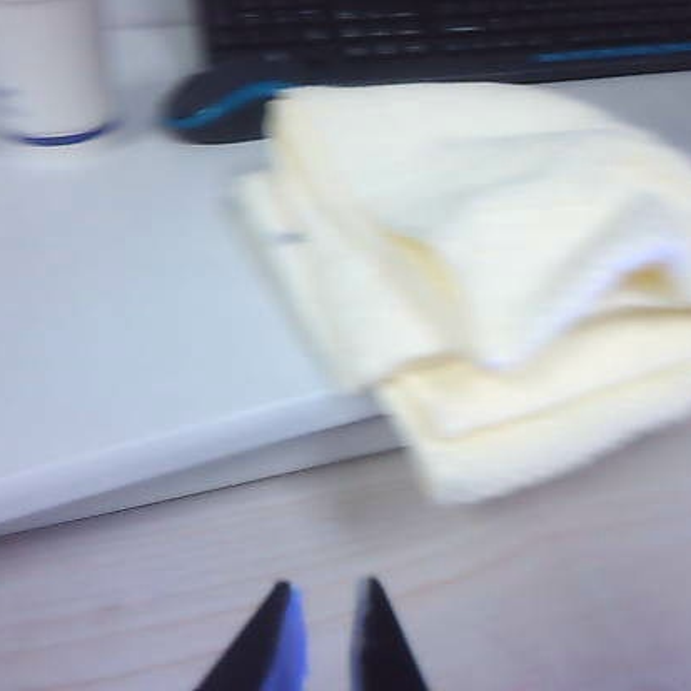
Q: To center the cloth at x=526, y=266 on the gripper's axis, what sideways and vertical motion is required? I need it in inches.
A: 1.9 inches to the right, then 1.4 inches down.
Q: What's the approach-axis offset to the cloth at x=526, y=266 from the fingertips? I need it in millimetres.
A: 163 millimetres.
